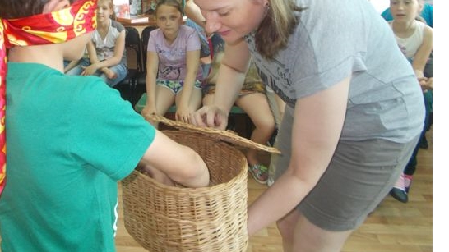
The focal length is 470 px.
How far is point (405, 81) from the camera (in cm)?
118.6
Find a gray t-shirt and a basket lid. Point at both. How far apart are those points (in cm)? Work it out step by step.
Gray t-shirt: at (341, 56), depth ≈ 103.4 cm
Basket lid: at (215, 135), depth ≈ 119.8 cm
Difference across the image ≈ 32.6 cm
Depth difference = 119.8 − 103.4 = 16.4 cm
Total distance = √(difference across the image² + depth difference²) = √(32.6² + 16.4²) = 36.5 cm
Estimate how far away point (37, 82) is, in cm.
90.4
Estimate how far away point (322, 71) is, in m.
1.031
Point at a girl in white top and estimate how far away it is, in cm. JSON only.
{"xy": [414, 53], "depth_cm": 235.6}
